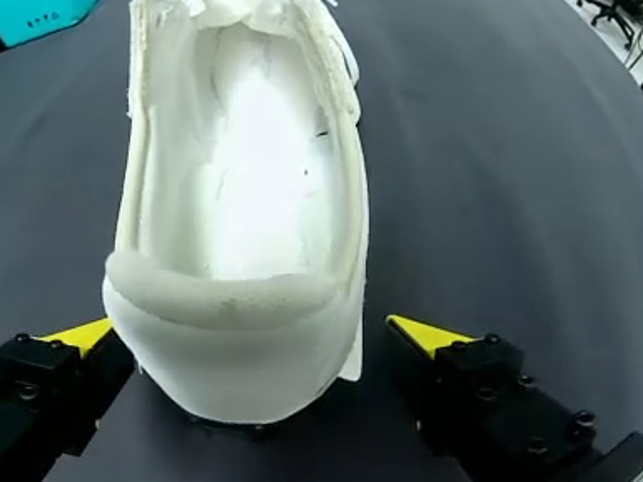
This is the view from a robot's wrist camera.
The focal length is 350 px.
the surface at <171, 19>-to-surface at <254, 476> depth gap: 0.034 m
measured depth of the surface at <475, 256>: 0.182 m
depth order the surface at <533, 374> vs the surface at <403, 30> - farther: the surface at <403, 30>
